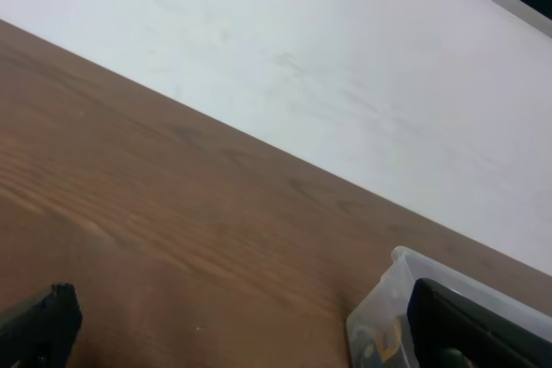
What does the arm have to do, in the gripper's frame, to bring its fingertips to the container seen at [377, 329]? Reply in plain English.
It needs 0.124 m to the right, 0.181 m down and 0.141 m forward.
